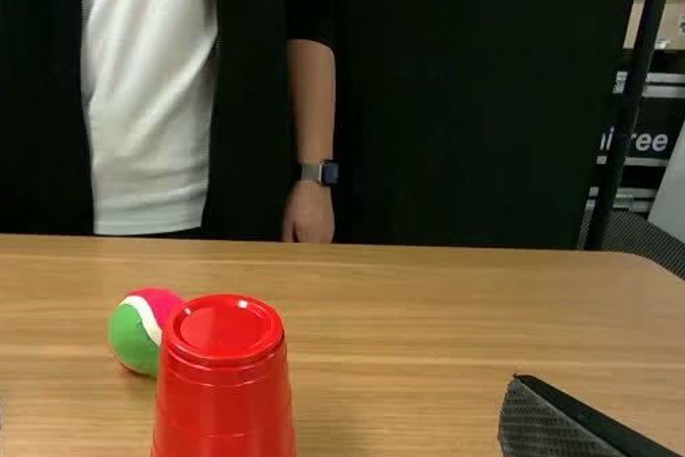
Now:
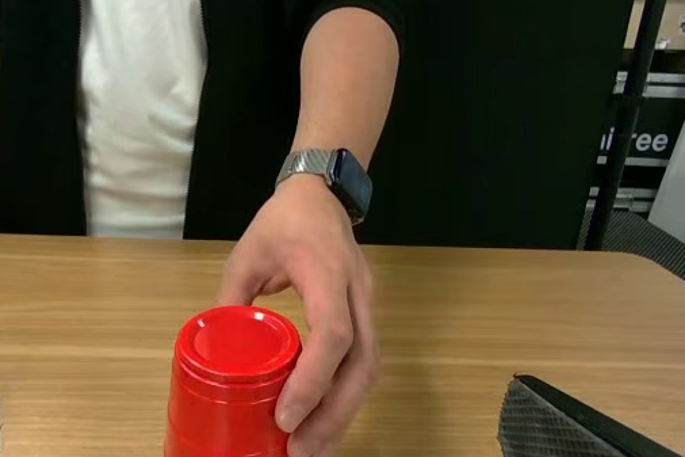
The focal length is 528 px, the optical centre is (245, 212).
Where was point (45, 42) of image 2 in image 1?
[45, 43]
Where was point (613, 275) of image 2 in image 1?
[612, 275]
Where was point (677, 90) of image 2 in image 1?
[677, 90]
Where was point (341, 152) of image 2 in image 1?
moved
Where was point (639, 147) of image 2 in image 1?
[639, 147]
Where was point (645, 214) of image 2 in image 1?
[645, 214]
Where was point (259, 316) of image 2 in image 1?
moved
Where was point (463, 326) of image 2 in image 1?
[462, 326]
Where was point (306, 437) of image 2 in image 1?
moved
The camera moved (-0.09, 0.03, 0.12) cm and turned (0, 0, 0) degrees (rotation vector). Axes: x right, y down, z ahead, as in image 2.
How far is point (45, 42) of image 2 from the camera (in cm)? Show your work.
Same point in image 1: (45, 43)
Lens distortion: small
With the camera's turn undone = (45, 43) rotated by (0, 0, 0) degrees = (45, 43)
Parallax in y = 43 - 42 = 1 px, too small to triangulate
Depth ≈ 59.6 cm
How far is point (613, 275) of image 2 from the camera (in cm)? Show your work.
Same point in image 1: (612, 275)
Lens distortion: small
With the camera's turn undone = (612, 275) rotated by (0, 0, 0) degrees = (612, 275)
Parallax in x = 612 - 613 = -1 px, too small to triangulate
Depth ≈ 58.4 cm
